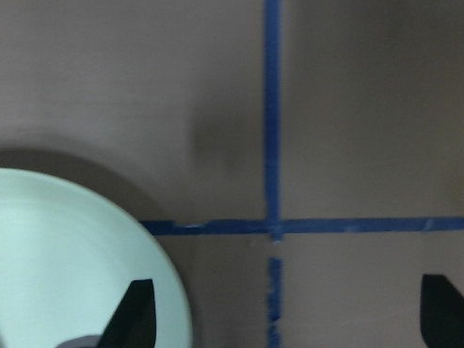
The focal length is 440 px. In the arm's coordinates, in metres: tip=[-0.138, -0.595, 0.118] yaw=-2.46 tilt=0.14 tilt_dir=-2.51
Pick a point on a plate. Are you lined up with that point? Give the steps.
Plate: pixel (46, 256)
Going straight down, the gripper lands at: (245, 200)
Gap right in the picture ≈ -0.123 m
Gap up in the picture ≈ -0.026 m
Picture right, in the arm's axes = (cos(yaw), sin(yaw)) = (cos(-2.46), sin(-2.46)) = (-0.777, -0.630)
Picture up, in the arm's axes = (-sin(yaw), cos(yaw)) = (0.630, -0.777)
Move = gap right · picture right + gap up · picture up = -0.123 · (-0.777, -0.630) + (-0.026) · (0.630, -0.777) = (0.079, 0.098) m
Target = tip + move = (-0.138, -0.595) + (0.079, 0.098) = (-0.059, -0.497) m
Length of the move = √(0.079² + 0.098²) = 0.126 m
Lined up (within 0.02 m)? 0.126 ≥ 0.02, so no
